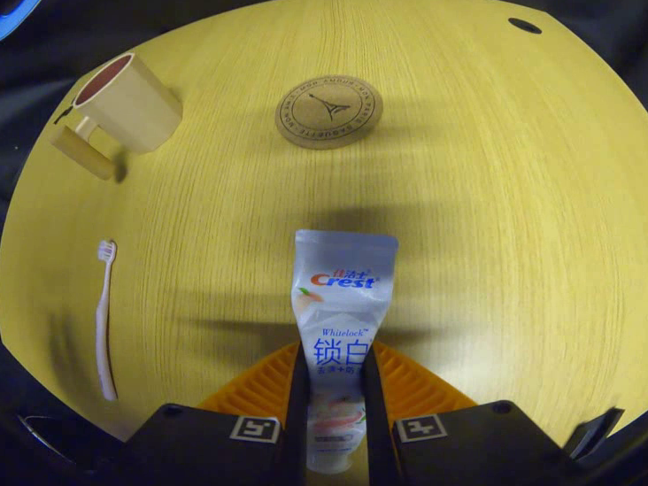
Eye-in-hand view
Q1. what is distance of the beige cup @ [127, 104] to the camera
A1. 18.1 cm

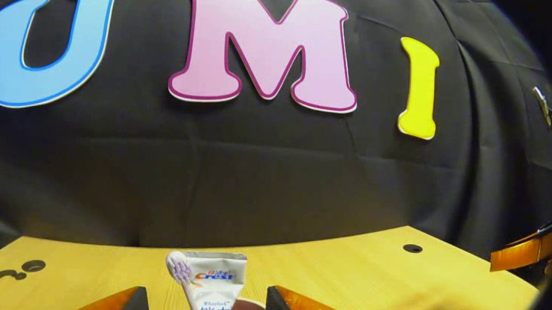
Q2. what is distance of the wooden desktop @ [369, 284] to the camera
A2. 35.4 cm

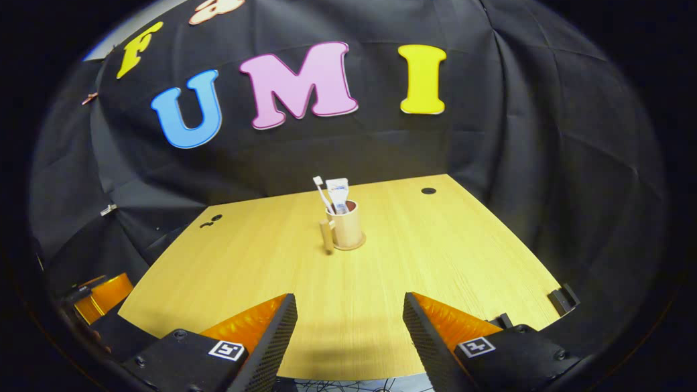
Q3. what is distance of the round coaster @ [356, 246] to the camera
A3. 51.7 cm

